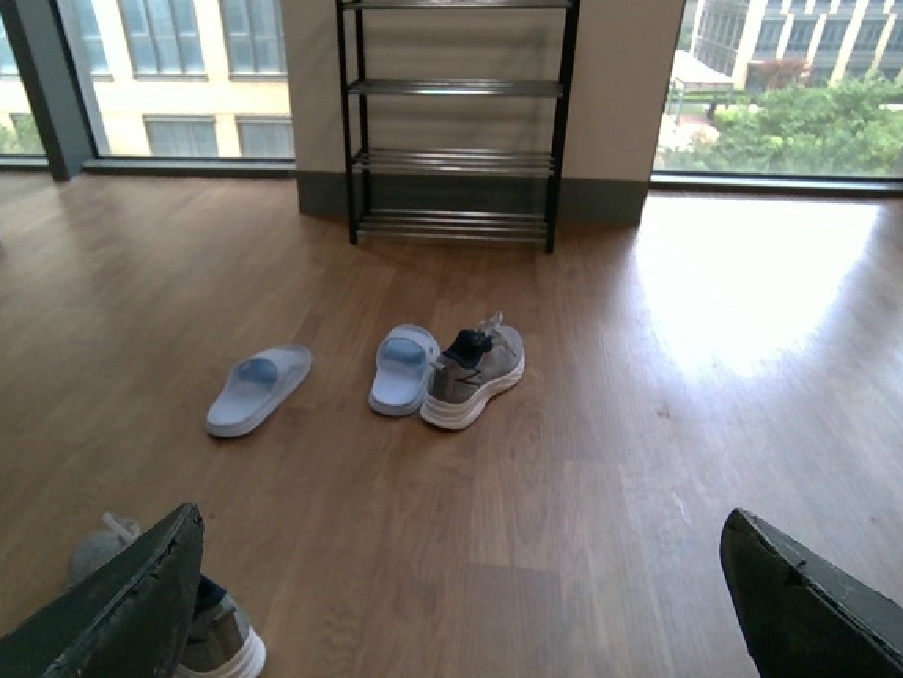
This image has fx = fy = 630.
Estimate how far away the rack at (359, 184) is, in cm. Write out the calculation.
Actual size ≈ 56.0 cm
Edge pixels: (343, 126), (565, 126)
Size in pixels = 565 - 343 = 222 px
Depth = focal length · actual size / size in pixels = 630 · 56.0 / 222 = 158.9 cm
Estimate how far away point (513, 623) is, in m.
0.666
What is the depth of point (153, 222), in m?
1.758
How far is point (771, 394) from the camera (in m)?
1.031
